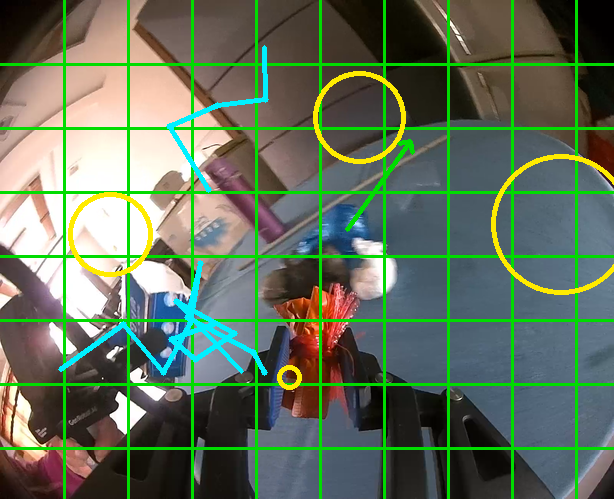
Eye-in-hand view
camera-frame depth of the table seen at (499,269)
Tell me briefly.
I'd say 17.7 cm.
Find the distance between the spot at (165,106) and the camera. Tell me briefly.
Close to 139.8 cm.
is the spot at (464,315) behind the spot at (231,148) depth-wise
no
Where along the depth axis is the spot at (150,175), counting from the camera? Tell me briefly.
207.0 cm.
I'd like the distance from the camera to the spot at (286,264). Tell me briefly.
It's roughly 32.0 cm from the lens.
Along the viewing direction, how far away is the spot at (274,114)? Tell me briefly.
Around 71.2 cm.
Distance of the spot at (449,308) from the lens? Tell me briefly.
That's 19.2 cm.
